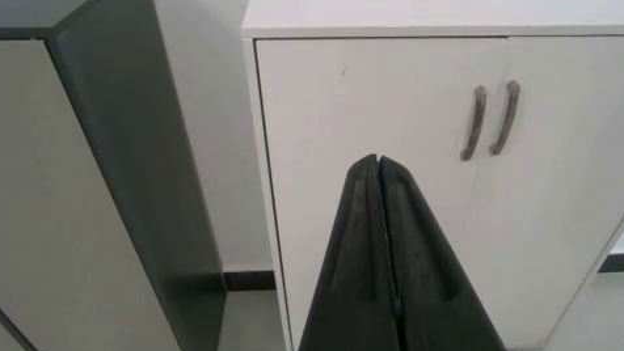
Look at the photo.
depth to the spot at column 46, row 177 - 491 millimeters.
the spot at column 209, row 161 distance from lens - 817 millimeters.
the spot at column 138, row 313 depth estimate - 663 millimeters.
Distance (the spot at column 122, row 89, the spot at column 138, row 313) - 338 millimeters.
